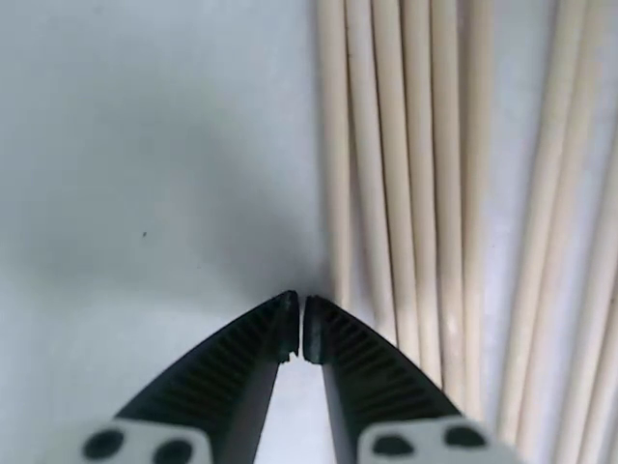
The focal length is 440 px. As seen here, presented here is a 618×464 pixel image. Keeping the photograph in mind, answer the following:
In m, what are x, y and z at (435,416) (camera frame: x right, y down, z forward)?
(0.025, 0.035, 0.082)

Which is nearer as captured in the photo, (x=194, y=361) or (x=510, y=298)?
(x=194, y=361)

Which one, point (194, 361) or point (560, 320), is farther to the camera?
point (560, 320)

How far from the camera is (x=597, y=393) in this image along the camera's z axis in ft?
0.529

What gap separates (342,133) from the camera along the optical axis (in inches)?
4.86

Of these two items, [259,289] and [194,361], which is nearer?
[194,361]

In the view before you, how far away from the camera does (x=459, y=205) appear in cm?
13.4

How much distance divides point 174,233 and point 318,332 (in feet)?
0.173

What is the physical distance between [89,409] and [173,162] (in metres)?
0.092

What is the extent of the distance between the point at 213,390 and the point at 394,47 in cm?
9.5

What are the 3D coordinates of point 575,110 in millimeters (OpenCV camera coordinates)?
(79, -33, 127)

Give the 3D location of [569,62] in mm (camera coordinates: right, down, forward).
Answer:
(73, -45, 121)

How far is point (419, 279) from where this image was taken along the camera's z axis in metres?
0.140

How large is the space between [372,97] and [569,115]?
0.193 ft

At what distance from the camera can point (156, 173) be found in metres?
0.126

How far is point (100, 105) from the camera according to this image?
0.119 metres

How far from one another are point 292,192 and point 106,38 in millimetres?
64

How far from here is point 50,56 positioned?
11.4 cm

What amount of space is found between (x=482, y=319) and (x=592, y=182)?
0.055m

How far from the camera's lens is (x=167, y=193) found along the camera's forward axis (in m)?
0.128

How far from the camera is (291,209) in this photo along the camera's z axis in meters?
0.133
